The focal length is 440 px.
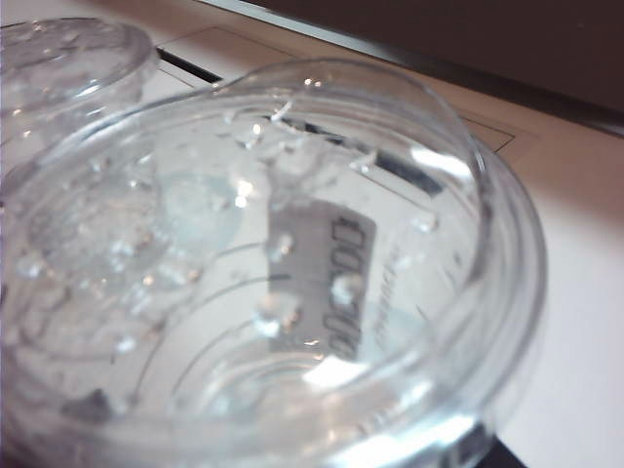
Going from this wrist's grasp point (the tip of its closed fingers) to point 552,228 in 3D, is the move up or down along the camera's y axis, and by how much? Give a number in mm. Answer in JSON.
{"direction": "up", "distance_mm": 39}

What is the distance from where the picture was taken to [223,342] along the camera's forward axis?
23.4 centimetres

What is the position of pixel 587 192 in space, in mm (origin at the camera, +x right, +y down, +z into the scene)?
(161, -24, 266)

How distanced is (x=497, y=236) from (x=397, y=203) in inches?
2.70

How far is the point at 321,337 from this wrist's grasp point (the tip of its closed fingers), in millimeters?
146

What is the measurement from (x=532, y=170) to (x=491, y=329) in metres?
0.118

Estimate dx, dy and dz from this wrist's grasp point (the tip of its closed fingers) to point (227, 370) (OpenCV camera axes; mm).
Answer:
(-37, 33, 129)

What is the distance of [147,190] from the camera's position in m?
0.310

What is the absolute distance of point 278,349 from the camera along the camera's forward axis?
0.763 feet

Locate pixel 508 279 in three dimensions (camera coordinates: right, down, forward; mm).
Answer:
(107, 26, 250)

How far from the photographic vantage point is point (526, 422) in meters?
0.167

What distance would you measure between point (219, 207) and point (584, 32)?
0.265 m

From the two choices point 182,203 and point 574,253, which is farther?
point 182,203

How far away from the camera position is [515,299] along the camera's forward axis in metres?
0.237

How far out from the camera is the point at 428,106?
37.8cm

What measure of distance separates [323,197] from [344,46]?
0.714ft

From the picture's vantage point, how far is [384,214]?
0.300m

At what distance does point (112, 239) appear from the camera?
0.901 ft

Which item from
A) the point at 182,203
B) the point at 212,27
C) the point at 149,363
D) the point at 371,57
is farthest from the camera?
the point at 212,27

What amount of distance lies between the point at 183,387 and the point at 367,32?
34.7cm

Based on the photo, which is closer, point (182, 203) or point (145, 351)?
point (145, 351)

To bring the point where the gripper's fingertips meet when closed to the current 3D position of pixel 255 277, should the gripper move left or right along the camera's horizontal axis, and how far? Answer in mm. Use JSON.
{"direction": "left", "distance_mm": 28}

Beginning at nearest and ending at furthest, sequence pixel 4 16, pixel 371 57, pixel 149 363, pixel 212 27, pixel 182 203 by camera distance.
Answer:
1. pixel 149 363
2. pixel 182 203
3. pixel 371 57
4. pixel 212 27
5. pixel 4 16

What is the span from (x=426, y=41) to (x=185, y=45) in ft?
0.847

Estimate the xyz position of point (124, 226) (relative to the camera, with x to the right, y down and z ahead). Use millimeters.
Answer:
(-123, -4, 283)

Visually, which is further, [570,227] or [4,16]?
[4,16]

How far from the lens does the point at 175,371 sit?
0.225 m
